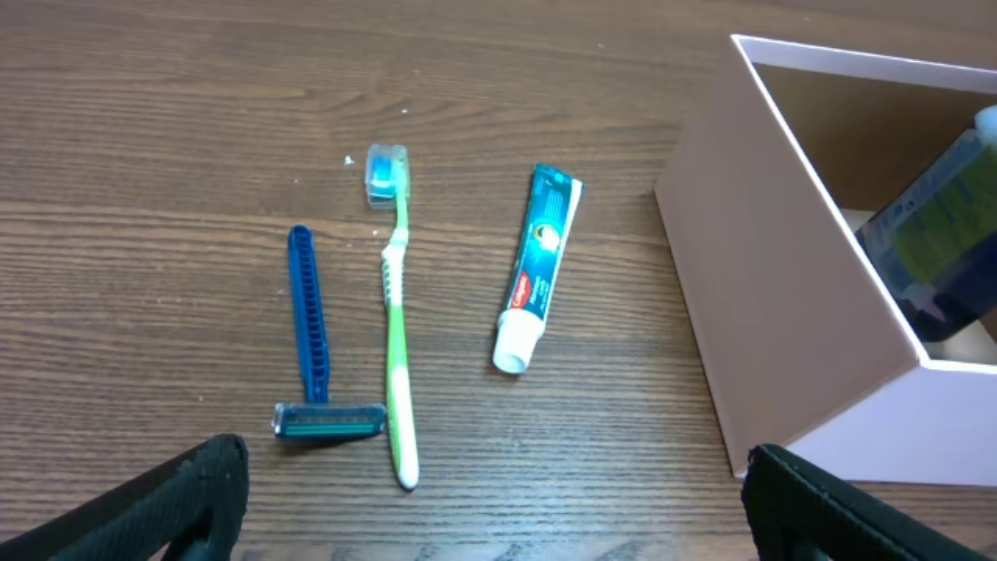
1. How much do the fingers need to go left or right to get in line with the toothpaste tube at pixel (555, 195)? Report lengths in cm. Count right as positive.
3.1
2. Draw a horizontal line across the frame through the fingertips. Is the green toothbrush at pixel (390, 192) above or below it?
above
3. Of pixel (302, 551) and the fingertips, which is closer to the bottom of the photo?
pixel (302, 551)
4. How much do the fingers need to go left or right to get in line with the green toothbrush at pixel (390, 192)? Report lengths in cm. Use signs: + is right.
-6.1
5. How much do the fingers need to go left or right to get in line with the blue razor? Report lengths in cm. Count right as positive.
-7.1
